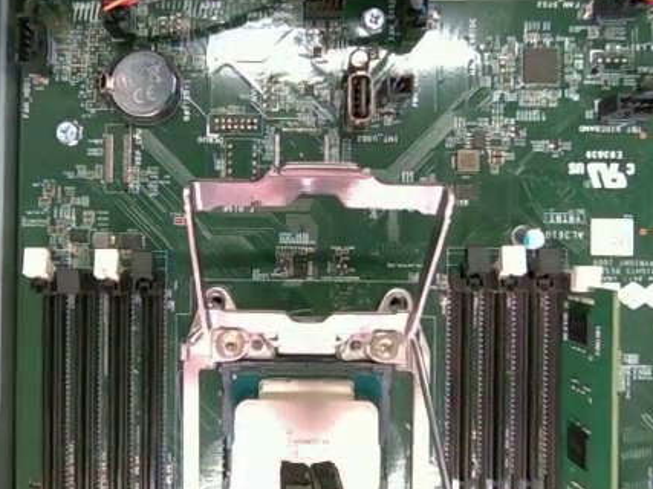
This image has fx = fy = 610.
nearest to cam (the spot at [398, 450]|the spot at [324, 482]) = The spot at [324, 482].
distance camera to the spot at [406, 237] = 18.9 centimeters.
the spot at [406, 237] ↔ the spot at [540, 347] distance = 5.2 centimeters.
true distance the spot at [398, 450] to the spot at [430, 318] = 4.1 centimeters.
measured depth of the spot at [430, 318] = 19.0 centimeters.
